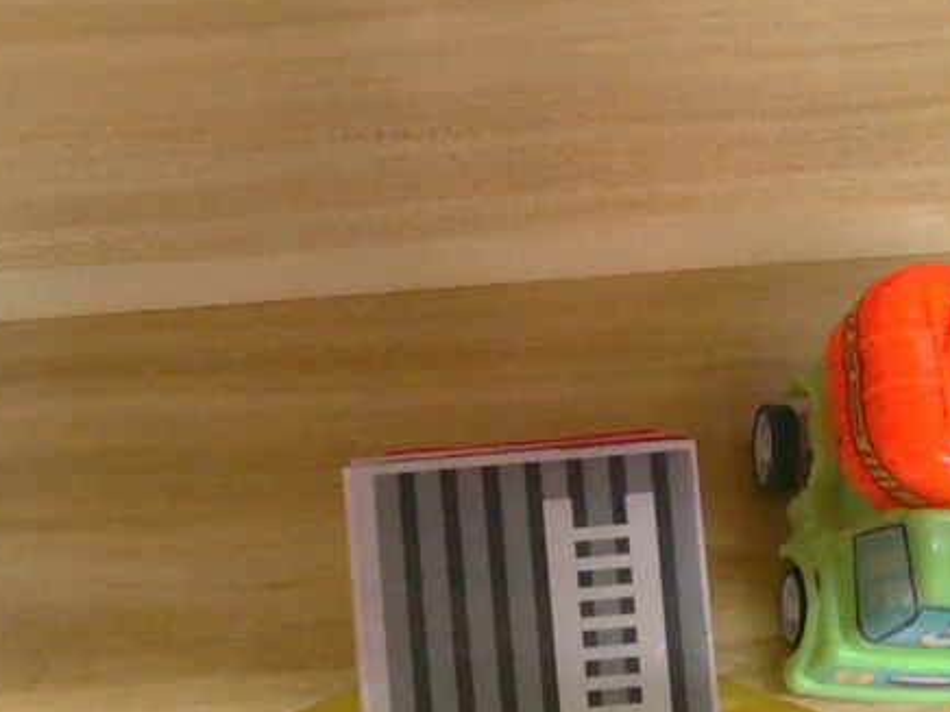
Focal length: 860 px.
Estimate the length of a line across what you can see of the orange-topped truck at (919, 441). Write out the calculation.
Actual size: about 5.4 cm
Endpoints: (919, 264), (919, 697)
Size in pixels = 697 - 264 = 433 px
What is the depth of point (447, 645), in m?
0.063
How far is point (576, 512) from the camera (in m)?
0.064
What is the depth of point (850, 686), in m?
0.108
